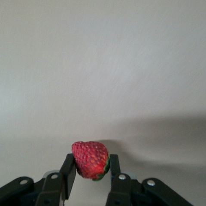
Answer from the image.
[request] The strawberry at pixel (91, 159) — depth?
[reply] 140 millimeters
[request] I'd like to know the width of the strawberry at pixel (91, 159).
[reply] 30 millimeters
